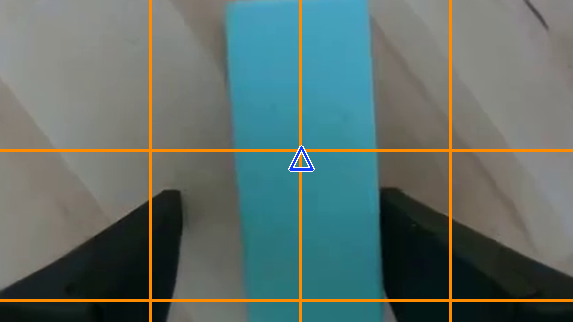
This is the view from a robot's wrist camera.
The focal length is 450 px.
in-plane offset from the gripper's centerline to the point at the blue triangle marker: right by 0.2 cm / up by 2.2 cm
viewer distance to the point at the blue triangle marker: 8.3 cm
